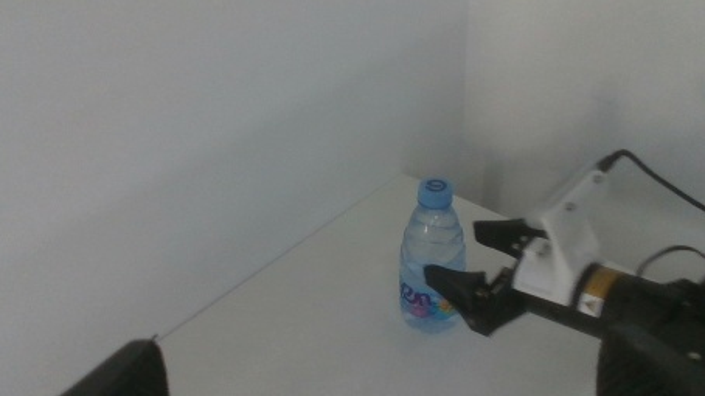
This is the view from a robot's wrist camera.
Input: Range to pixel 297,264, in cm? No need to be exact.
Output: It's 85 cm away.
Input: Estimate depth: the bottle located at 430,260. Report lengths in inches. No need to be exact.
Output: Looks like 26 in.
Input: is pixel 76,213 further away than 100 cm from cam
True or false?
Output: False.
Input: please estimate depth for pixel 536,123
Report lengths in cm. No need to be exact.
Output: Roughly 93 cm.
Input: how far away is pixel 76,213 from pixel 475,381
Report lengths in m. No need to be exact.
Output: I'd say 0.40 m.
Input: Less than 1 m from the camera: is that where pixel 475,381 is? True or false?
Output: True.
